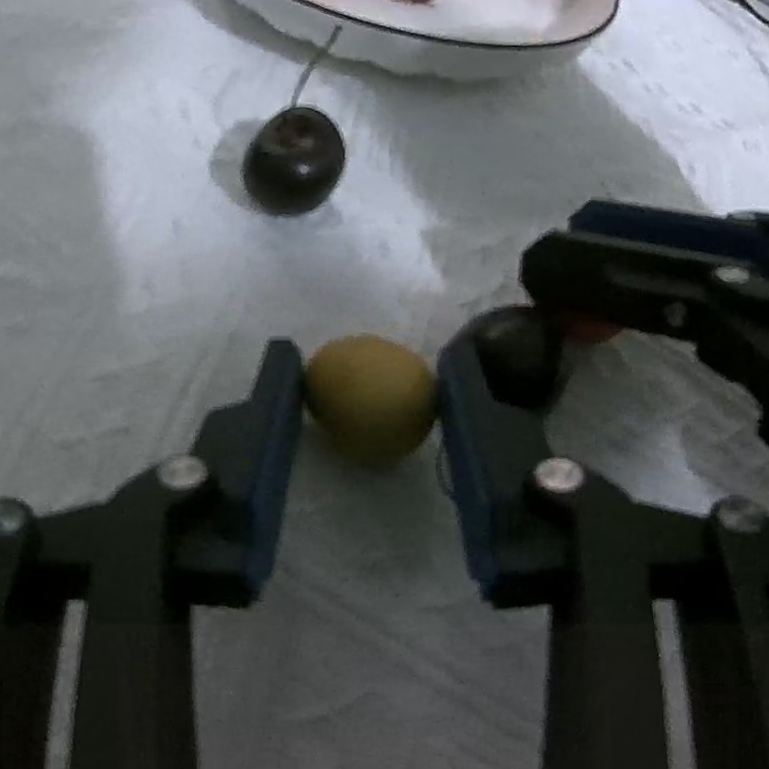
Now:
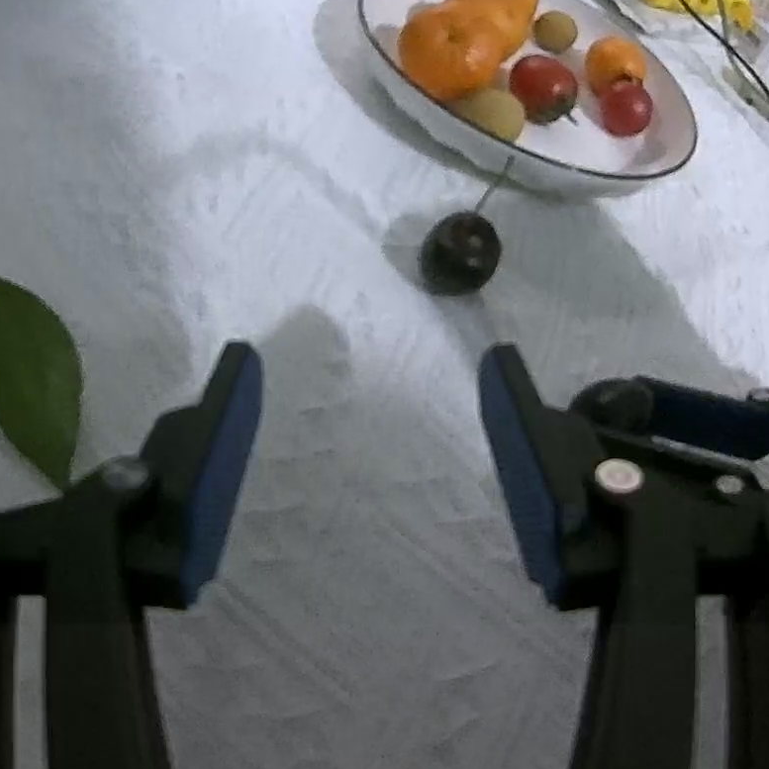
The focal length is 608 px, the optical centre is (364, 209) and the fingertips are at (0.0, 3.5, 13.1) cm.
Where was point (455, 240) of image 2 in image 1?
[282, 144]
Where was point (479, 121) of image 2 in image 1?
[338, 5]
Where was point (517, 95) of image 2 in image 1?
out of view
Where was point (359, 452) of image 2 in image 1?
[166, 421]
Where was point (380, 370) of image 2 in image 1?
[196, 314]
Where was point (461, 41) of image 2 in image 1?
out of view
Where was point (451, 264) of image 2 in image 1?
[277, 174]
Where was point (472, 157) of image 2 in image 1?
[329, 47]
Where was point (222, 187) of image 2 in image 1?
[27, 121]
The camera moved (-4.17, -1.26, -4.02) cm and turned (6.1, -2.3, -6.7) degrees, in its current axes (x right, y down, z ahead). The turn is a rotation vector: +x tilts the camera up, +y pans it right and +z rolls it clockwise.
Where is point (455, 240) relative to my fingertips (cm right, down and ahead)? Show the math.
Match in image 1: (282, 144)
Lens distortion: small
Without the rotation = (282, 144) rotated by (-6.1, 2.3, 6.7) degrees = (311, 201)
Shift in x = 311 − 455 = -144 px
Pixels from centre = 311 − 364 = -53 px
Depth = (focal length × move right − pixels from centre × move ahead) ÷ shift = (608 × (-4.17) − (-53) × (-4.02)) ÷ (-144) = (-2535.36 − 213.06) ÷ (-144) = -2748.42 ÷ (-144) = 19.1 cm
Right of the camera = (x − centre x) × depth ÷ focal length = (455 − 364) × 19.1 ÷ 608 = 2.9 cm
Down from the camera = (y − centre y) × depth ÷ focal length = (240 − 209) × 19.1 ÷ 608 = 1.0 cm
From the fingertips = (right, down, depth) − fingertips = (2.9, 1.0, 19.1) − (0.0, 3.5, 13.1) = (2.9, -2.5, 6.0) cm
Would the fingertips close on that exact spot? no
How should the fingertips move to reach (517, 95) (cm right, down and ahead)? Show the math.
Match in image 1: out of view, so can't triangulate
Estimated depth ≈ 26.3 cm
Right of the camera ≈ 6.8 cm
Down from the camera ≈ -5.1 cm
From the fingertips = (right, down, depth) − fingertips = (6.8, -5.1, 26.3) − (0.0, 3.5, 13.1) = (6.8, -8.6, 13.2) cm
Would the fingertips close on that exact spot? no
